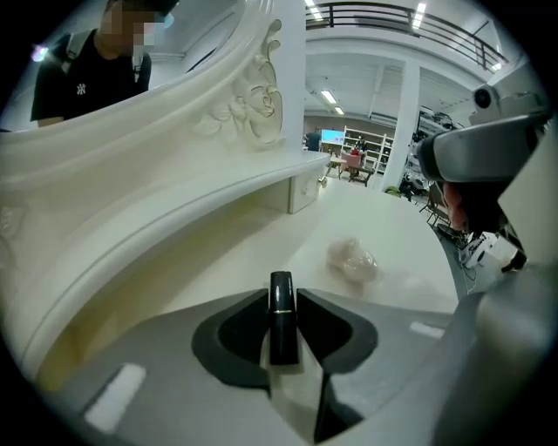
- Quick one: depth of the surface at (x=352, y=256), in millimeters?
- Roughly 116 millimeters
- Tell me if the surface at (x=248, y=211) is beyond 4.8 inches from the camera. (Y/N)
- Y
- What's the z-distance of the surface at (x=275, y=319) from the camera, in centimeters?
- Roughly 9.0 centimeters
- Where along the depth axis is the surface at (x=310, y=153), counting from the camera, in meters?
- Roughly 0.274 meters
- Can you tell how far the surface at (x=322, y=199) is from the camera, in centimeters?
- Roughly 28.4 centimeters
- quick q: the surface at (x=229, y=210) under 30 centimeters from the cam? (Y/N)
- Y
